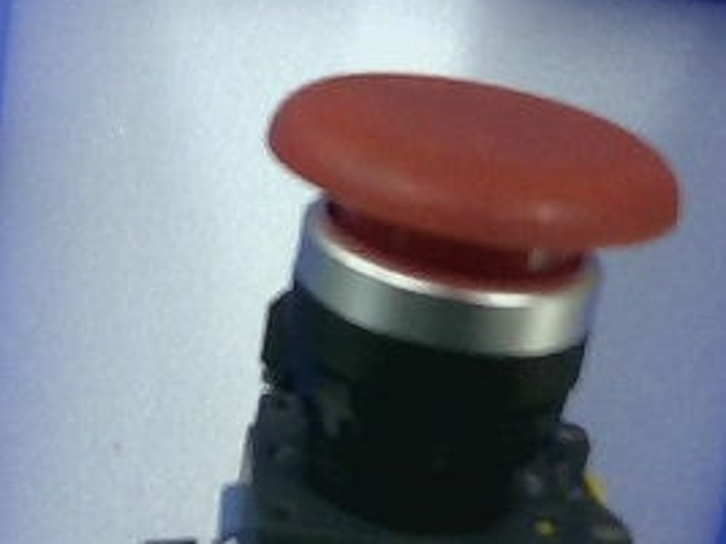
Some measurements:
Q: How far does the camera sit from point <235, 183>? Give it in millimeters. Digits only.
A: 277
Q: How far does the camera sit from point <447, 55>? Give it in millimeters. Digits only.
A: 272
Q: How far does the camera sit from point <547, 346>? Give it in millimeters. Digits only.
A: 128
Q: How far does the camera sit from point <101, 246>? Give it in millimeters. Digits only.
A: 278
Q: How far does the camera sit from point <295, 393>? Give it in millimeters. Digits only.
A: 140
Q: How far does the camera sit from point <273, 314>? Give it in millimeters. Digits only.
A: 145
